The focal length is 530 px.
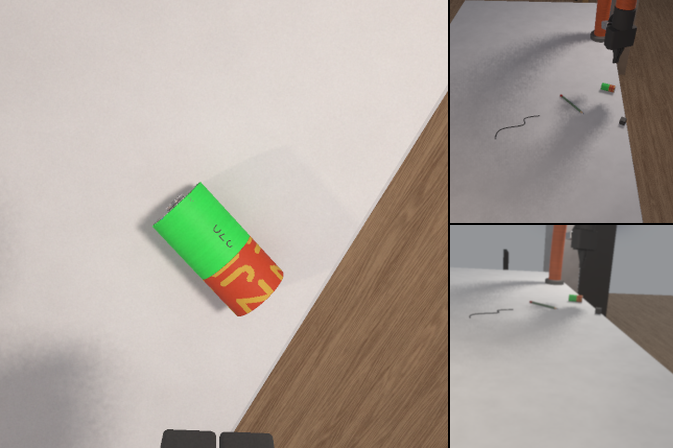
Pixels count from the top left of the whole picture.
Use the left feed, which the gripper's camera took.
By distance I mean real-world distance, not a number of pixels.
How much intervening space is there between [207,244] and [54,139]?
80mm

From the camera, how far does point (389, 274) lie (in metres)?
1.064

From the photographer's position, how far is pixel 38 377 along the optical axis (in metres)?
0.244

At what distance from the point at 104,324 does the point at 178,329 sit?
0.033 metres

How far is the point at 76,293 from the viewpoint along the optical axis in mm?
234

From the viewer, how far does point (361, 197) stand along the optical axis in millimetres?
216

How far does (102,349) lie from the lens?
0.239m

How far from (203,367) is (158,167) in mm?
92

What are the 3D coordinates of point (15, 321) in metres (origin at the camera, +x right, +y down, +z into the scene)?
(-0.095, 0.044, 0.238)

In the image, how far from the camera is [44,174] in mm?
222

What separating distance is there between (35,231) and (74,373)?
6.9 centimetres

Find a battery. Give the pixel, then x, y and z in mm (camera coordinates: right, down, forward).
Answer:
[219, 250], at (-2, 10, 198)

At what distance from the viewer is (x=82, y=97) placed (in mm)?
214

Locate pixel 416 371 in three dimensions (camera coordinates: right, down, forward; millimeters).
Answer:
(400, 307, 1108)

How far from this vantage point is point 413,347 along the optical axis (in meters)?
1.096
